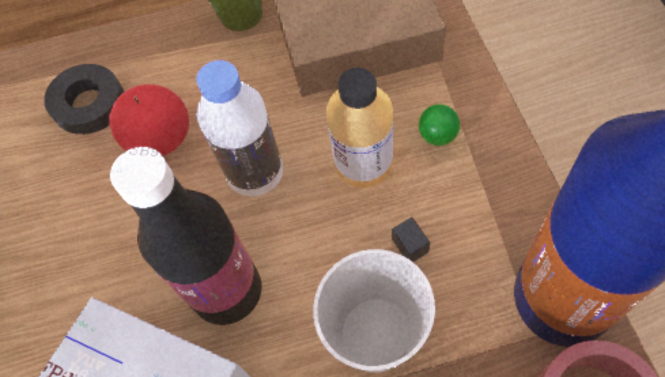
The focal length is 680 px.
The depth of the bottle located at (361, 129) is 54.7 cm.
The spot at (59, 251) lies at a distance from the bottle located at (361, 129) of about 29.2 cm.
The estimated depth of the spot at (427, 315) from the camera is 50.9 cm.
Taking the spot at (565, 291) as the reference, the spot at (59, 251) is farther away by 17.7 cm.
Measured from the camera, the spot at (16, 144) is 68.5 cm away.
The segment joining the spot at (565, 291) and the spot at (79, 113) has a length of 47.1 cm.
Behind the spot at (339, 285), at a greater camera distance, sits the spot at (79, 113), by 13.2 cm.
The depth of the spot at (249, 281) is 55.8 cm.
